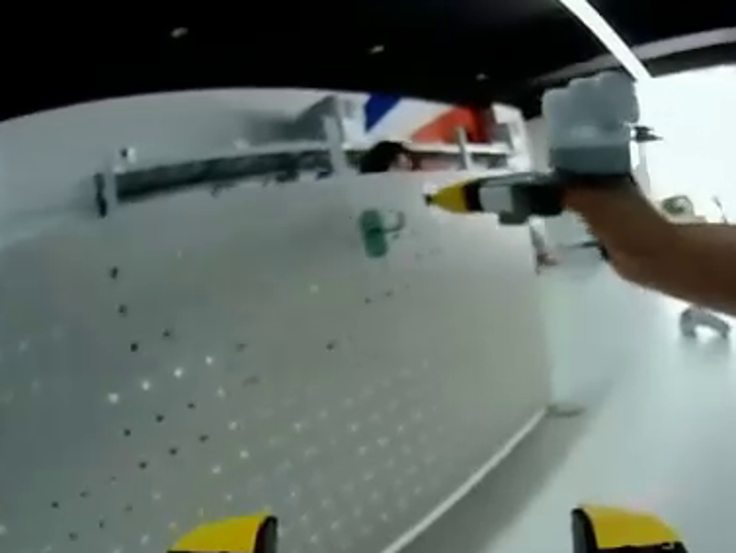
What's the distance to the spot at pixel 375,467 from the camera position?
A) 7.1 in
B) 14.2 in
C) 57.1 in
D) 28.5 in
B
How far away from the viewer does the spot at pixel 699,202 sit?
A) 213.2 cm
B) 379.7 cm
B
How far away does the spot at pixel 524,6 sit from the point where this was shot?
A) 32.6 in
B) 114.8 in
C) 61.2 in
B
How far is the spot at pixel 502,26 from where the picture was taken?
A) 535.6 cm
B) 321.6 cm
B
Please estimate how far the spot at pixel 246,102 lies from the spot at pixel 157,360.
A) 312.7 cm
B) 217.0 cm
A
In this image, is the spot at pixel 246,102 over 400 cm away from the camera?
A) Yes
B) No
B
